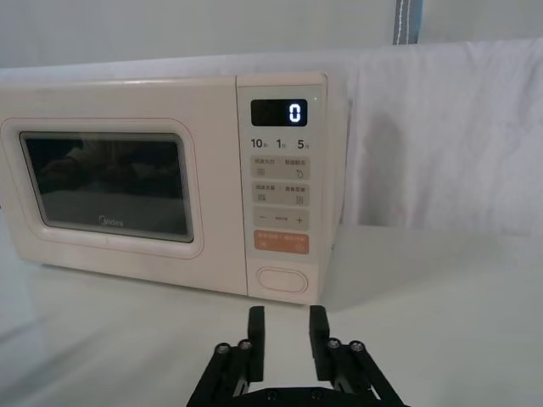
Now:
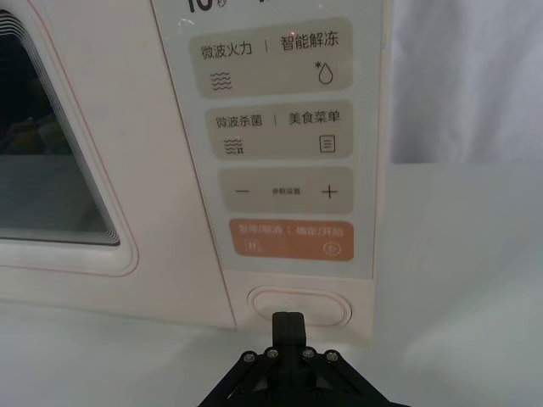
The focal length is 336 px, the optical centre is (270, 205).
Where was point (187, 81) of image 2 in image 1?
[247, 170]
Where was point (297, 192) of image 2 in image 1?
[286, 219]
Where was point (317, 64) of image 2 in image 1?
[297, 170]
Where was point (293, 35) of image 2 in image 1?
[289, 159]
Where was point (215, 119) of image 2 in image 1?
[255, 186]
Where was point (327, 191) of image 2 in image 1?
[299, 219]
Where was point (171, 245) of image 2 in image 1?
[222, 242]
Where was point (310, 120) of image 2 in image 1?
[293, 190]
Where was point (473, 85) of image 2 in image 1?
[411, 178]
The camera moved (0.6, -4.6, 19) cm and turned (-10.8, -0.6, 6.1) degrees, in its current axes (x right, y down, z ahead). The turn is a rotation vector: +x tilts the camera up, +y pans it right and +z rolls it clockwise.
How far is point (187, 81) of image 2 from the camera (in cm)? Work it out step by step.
In image 1: (247, 170)
Lens distortion: small
With the camera's turn undone = (247, 170) rotated by (10.8, 0.6, -6.1) degrees = (243, 107)
Parallax in x = 243 - 187 = 56 px
Pixels from centre = 243 - 270 = -27 px
Depth = (focal length · move right - pixels from centre · move ahead) / parallax = (336 · 0.6 - (-27) · 19) / 56 = (201.6 - (-513)) / 56 = 714.6 / 56 = 12.8 cm
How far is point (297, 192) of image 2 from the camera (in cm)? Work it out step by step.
In image 1: (286, 219)
Lens distortion: small
With the camera's turn undone = (286, 219) rotated by (10.8, 0.6, -6.1) degrees = (288, 153)
Parallax in y = 153 - 192 = -39 px
Pixels from centre = 153 - 205 = -52 px
Depth = (focal length · move down - pixels from centre · move ahead) / parallax = (336 · (-4.6) - (-52) · 19) / (-39) = (-1545.6 - (-988)) / (-39) = -557.6 / (-39) = 14.3 cm
